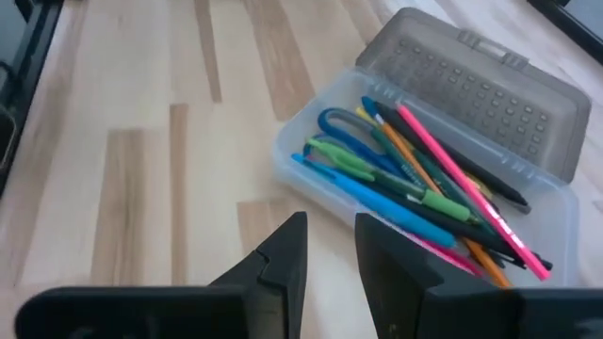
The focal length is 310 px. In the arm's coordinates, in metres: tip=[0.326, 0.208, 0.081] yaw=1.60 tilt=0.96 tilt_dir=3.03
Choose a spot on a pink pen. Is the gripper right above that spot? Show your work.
Pink pen: pixel (532, 263)
Going straight down, the gripper lands at: (287, 289)
Gap right in the picture ≈ 0.159 m
Gap up in the picture ≈ 0.016 m
Picture right, in the arm's axes = (cos(yaw), sin(yaw)) = (cos(1.60), sin(1.60)) = (-0.029, 1.000)
Picture up, in the arm's axes = (-sin(yaw), cos(yaw)) = (-1.000, -0.029)
Move = gap right × picture right + gap up × picture up = 0.159 × (-0.029, 1.000) + 0.016 × (-1.000, -0.029) = (-0.021, 0.159) m
Target = tip + move = (0.326, 0.208) + (-0.021, 0.159) = (0.305, 0.367) m
Distance to move = √((-0.021)² + 0.159²) = 0.160 m
Lined up (within 0.02 m)? 0.160 ≥ 0.02, so no
